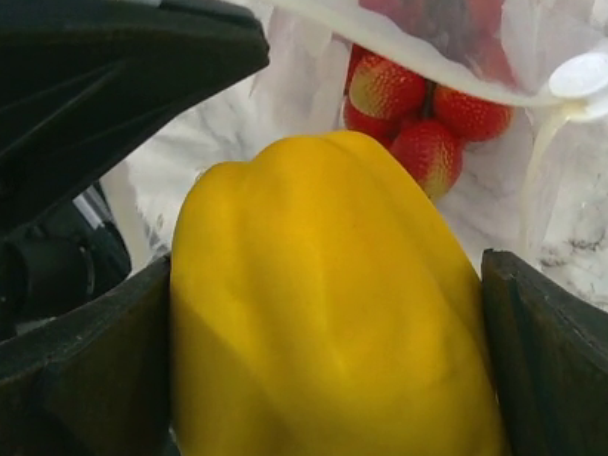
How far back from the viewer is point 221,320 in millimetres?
115

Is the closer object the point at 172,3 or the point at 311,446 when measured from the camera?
the point at 311,446

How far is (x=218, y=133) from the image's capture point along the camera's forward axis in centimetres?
42.1

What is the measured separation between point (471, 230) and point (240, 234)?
23.8cm

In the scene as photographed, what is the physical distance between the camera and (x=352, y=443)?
0.337 ft

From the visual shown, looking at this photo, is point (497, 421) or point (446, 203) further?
point (446, 203)

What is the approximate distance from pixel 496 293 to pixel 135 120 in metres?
0.10

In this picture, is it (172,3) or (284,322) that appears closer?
(284,322)

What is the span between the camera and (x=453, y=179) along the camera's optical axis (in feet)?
0.88

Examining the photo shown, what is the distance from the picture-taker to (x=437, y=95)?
0.892 ft

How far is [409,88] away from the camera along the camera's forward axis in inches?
10.55

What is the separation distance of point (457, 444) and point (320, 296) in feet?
0.12

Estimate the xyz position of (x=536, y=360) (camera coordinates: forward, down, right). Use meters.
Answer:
(0.097, 0.023, 0.040)

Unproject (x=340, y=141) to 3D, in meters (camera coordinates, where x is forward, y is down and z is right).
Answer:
(0.132, -0.020, 0.009)

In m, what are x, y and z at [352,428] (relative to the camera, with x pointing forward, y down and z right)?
(0.103, 0.035, 0.009)

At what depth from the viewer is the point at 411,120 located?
0.909ft

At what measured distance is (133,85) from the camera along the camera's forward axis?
0.458 feet

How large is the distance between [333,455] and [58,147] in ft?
0.32

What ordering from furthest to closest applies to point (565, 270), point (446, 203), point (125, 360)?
point (446, 203) → point (565, 270) → point (125, 360)

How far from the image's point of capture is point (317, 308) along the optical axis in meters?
0.11

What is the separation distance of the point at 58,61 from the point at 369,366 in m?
0.09

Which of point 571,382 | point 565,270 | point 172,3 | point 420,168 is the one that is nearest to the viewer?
point 571,382

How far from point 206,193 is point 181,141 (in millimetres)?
324
